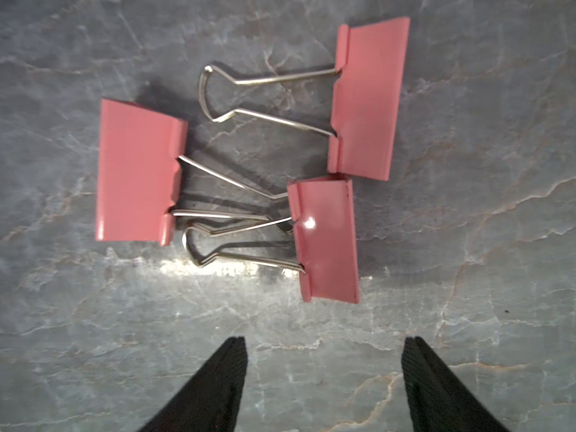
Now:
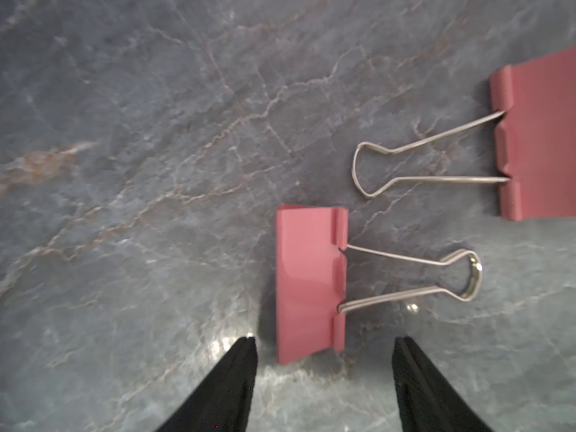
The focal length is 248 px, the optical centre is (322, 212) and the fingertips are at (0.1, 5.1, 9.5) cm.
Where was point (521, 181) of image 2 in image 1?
[339, 139]
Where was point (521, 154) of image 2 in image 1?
[343, 114]
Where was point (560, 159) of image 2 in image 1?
[367, 123]
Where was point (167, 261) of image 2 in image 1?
[10, 128]
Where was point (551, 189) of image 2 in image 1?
[358, 149]
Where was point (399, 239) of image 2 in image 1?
[239, 162]
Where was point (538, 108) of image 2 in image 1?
[360, 70]
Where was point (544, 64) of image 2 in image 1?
[370, 32]
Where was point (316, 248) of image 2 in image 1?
[147, 151]
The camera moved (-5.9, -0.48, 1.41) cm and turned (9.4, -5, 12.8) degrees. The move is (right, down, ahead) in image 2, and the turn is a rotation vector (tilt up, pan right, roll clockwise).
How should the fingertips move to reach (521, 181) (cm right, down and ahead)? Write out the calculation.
In image 1: (339, 139)
Lens distortion: small
Corrected for the turn = (339, 139) rotated by (-9.4, 5, -12.8) degrees = (348, 177)
Parallax in x = 348 - 521 = -173 px
Pixels from centre = 348 - 322 = 26 px
Depth = (focal length * move right - pixels from centre * move ahead) / parallax = (248 * (-5.9) - 26 * 1.41) / (-173) = (-1463.2 - 36.66) / (-173) = -1499.86 / (-173) = 8.7 cm
Right of the camera = (x - centre x) * depth / focal length = (521 - 322) * 8.7 / 248 = 7.0 cm
Down from the camera = (y - centre y) * depth / focal length = (181 - 212) * 8.7 / 248 = -1.1 cm
Offset = (right, down, depth) - fingertips = (7.0, -1.1, 8.7) - (0.1, 5.1, 9.5) = (6.9, -6.2, -0.8) cm
Between the fingers? no
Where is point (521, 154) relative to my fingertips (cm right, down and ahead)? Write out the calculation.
In image 1: (343, 114)
Lens distortion: small
Corrected for the turn = (343, 114) rotated by (-9.4, 5, -12.8) degrees = (346, 153)
Parallax in x = 346 - 521 = -175 px
Pixels from centre = 346 - 322 = 24 px
Depth = (focal length * move right - pixels from centre * move ahead) / parallax = (248 * (-5.9) - 24 * 1.41) / (-175) = (-1463.2 - 33.84) / (-175) = -1497.04 / (-175) = 8.6 cm
Right of the camera = (x - centre x) * depth / focal length = (521 - 322) * 8.6 / 248 = 6.9 cm
Down from the camera = (y - centre y) * depth / focal length = (154 - 212) * 8.6 / 248 = -2.0 cm
Offset = (right, down, depth) - fingertips = (6.9, -2.0, 8.6) - (0.1, 5.1, 9.5) = (6.8, -7.1, -0.9) cm
Between the fingers? no
